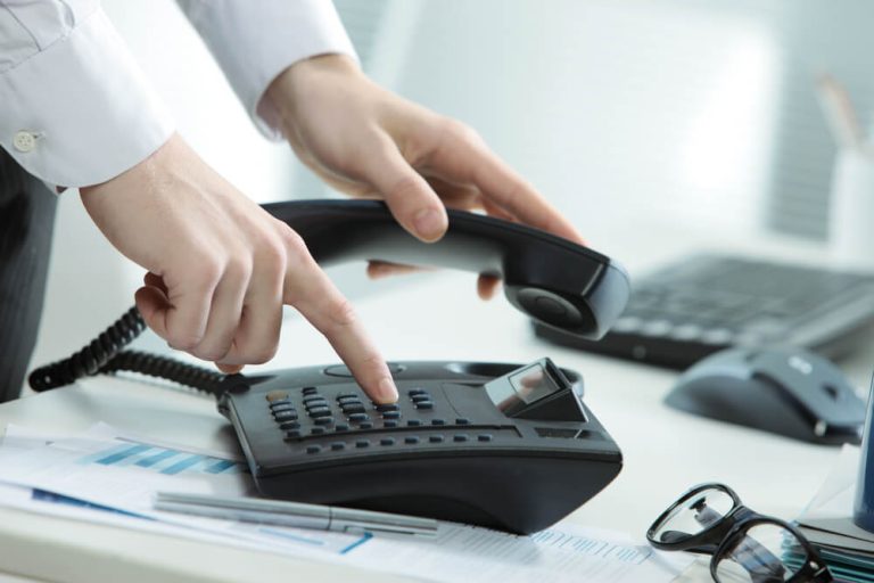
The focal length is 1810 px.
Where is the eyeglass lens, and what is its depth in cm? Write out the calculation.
Pixel: (694, 515)
Opposite edges: (654, 538), (730, 495)
Span in the image = sqrt((730 - 654)**2 + (538 - 495)**2) = 87 px
Real span ~ 4.2 cm
Distance from the camera = focal length * real span / span in the image = 1810 * 4.2 / 87 = 87.4 cm
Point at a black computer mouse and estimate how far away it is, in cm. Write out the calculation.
Pixel: (774, 393)
Opposite edges: (678, 379), (865, 409)
Span in the image = sqrt((865 - 678)**2 + (409 - 379)**2) = 189 px
Real span ~ 11.8 cm
Distance from the camera = focal length * real span / span in the image = 1810 * 11.8 / 189 = 113.0 cm
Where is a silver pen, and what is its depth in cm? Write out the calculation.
Pixel: (293, 515)
Opposite edges: (154, 501), (436, 528)
Span in the image = sqrt((436 - 154)**2 + (528 - 501)**2) = 283 px
Real span ~ 12.9 cm
Distance from the camera = focal length * real span / span in the image = 1810 * 12.9 / 283 = 82.5 cm
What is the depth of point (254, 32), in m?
1.129
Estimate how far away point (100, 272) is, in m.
1.234
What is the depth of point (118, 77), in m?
0.898
